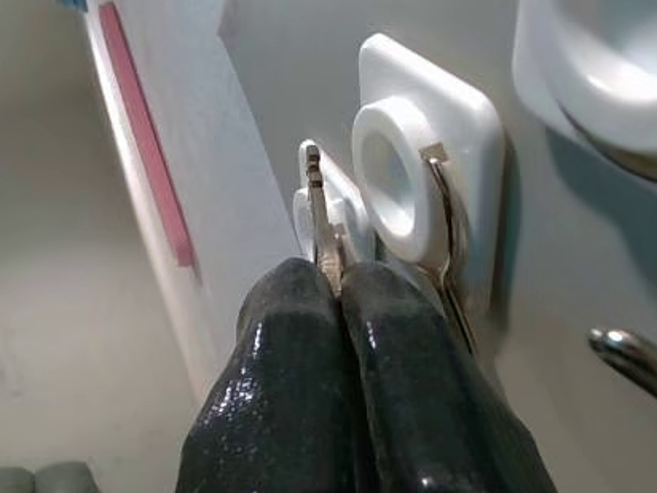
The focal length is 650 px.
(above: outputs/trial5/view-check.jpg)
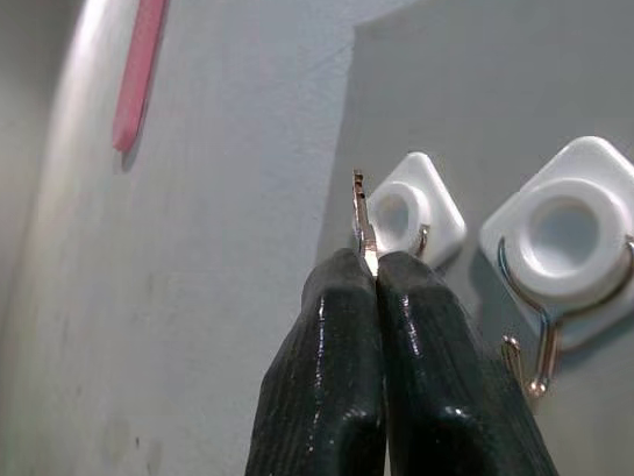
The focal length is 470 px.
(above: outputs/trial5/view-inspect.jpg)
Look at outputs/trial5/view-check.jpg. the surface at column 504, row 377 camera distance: 116 millimeters.
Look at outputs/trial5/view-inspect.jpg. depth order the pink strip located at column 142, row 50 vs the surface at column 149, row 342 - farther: The pink strip located at column 142, row 50.
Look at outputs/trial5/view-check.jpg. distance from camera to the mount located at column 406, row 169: 116 millimeters.
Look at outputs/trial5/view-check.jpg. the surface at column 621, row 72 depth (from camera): 64 millimeters.
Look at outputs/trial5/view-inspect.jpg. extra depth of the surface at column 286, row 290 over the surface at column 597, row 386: 120 millimeters.
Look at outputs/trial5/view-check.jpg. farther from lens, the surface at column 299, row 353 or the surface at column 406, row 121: The surface at column 406, row 121.
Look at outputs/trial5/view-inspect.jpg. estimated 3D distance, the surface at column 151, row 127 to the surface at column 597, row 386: 478 millimeters.
